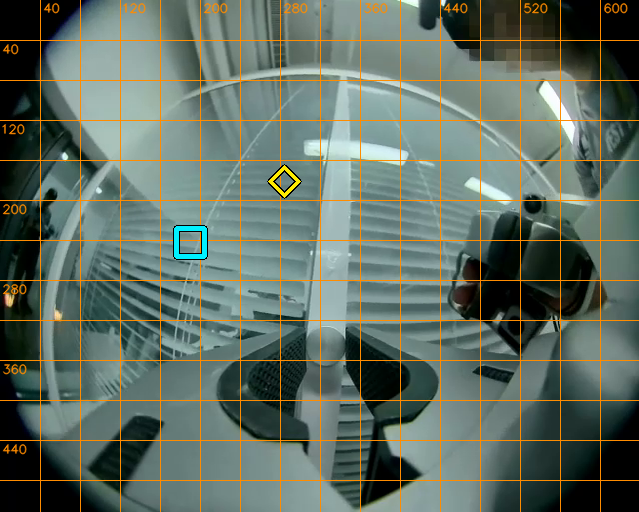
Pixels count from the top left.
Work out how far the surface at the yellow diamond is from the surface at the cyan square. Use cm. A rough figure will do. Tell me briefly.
The distance is about 17 cm.

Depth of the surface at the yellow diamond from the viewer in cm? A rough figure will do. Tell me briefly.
The camera is 22 cm from the surface at the yellow diamond.

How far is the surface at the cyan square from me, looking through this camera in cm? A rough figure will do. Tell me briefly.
Roughly 18 cm.

